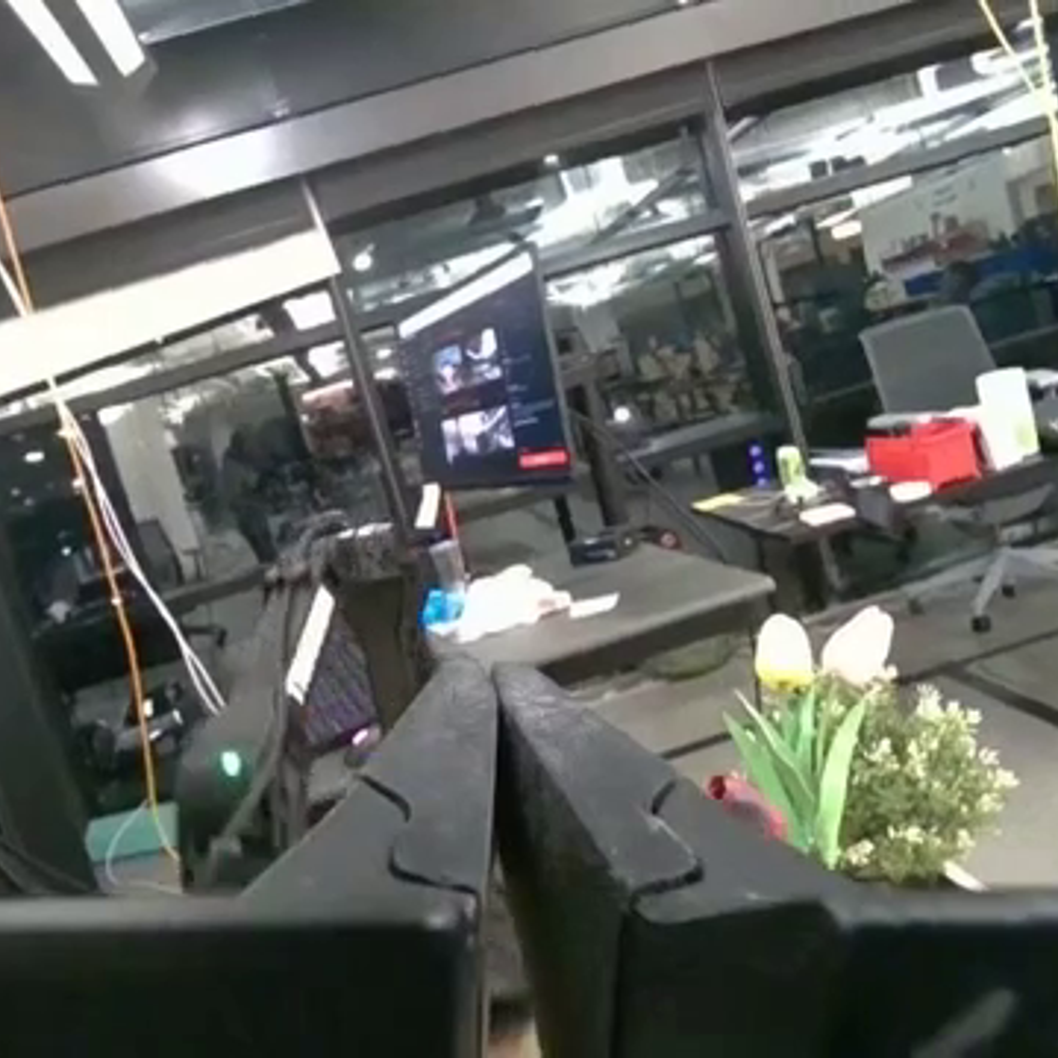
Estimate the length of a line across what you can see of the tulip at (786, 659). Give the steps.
Real size ≈ 4.7 cm
Edge pixels: (786, 615), (786, 689)
Apparent size = 689 - 615 = 74 px
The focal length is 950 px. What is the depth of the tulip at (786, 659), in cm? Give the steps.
Distance from the camera = focal length × real size / apparent size = 950 × 4.7 / 74 = 60.3 cm
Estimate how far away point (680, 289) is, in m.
3.611
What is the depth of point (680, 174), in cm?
357.1
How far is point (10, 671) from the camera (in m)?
3.174
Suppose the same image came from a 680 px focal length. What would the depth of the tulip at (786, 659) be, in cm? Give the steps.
Distance from the camera = focal length × real size / apparent size = 680 × 4.7 / 74 = 43.2 cm
